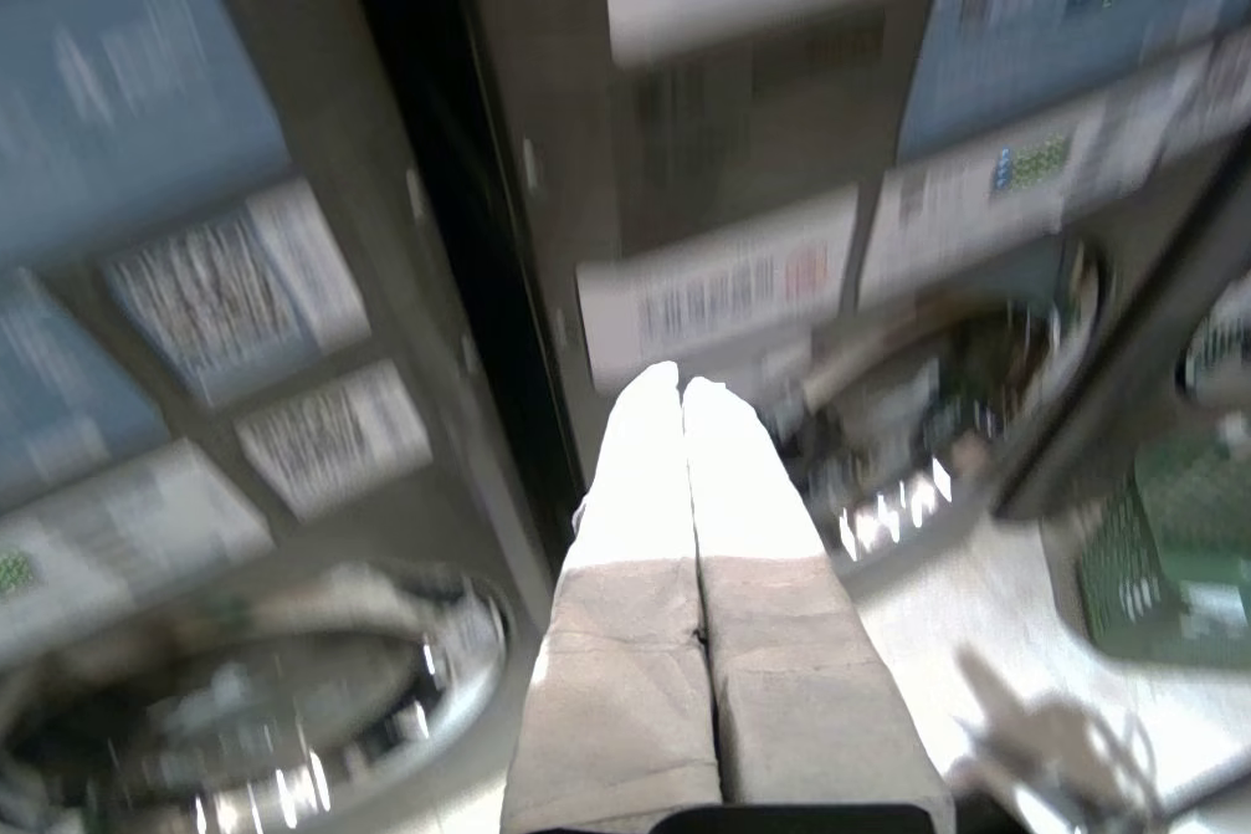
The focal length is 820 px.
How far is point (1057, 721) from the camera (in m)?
1.238
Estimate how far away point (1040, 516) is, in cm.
127.4
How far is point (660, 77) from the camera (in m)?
0.387
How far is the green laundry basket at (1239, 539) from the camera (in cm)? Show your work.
Physical size ≈ 37.4 cm
Edge pixels: (1239, 424), (1239, 668)
Size in pixels = 668 - 424 = 244 px
Depth = focal length · physical size / size in pixels = 820 · 37.4 / 244 = 125.7 cm
